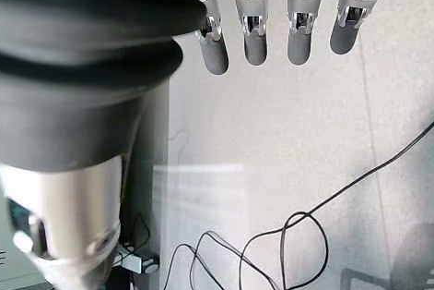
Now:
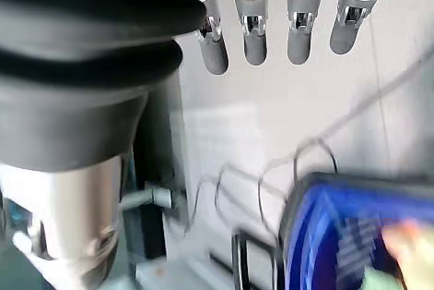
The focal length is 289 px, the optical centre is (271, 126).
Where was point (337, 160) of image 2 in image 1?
[329, 238]
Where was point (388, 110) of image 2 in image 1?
[385, 187]
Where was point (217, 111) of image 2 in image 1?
[203, 170]
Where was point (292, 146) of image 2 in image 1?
[280, 216]
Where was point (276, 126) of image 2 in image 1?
[264, 193]
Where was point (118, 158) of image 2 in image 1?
on the gripper
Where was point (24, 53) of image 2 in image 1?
on the gripper
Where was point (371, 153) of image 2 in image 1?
[367, 234]
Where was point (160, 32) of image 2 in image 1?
on the gripper
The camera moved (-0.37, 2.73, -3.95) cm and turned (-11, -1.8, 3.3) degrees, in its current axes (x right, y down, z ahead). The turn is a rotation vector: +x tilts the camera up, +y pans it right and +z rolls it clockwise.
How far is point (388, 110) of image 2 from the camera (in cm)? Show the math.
Match in image 1: (385, 187)
Lens distortion: small
With the camera's turn undone = (385, 187) rotated by (11, 1.8, -3.3) degrees = (395, 124)
Disparity in y = 124 - 110 = 14 px
Pixels from centre = 124 - 126 = -2 px
Depth = (focal length * move down - pixels from centre * move ahead) / disparity = (289 * 2.73 - (-2) * (-3.95)) / 14 = (788.97 - 7.9) / 14 = 781.07 / 14 = 55.8 cm
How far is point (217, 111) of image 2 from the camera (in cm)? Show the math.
Match in image 1: (203, 170)
Lens distortion: small
With the camera's turn undone = (203, 170) rotated by (11, 1.8, -3.3) degrees = (214, 118)
Disparity in y = 118 - 111 = 7 px, too small to triangulate
Depth by eye ~ 110.7 cm
